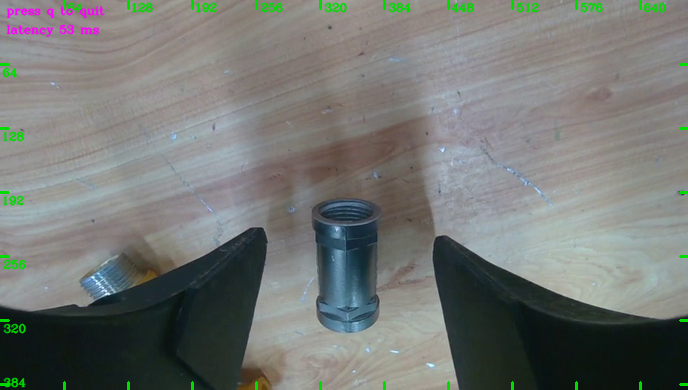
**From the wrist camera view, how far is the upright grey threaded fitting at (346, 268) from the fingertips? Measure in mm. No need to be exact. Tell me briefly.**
roughly 24 mm

